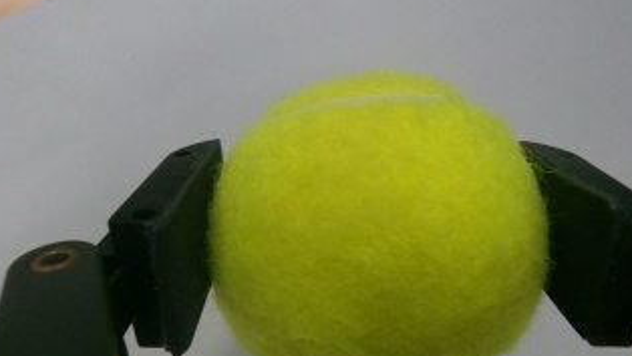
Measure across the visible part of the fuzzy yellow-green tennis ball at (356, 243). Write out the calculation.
Real size ~ 6.7 cm
Edges: (212, 243), (546, 243)
Apparent size = 546 - 212 = 334 px
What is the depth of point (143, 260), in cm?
7.6
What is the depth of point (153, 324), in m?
0.081
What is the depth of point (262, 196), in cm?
8.2
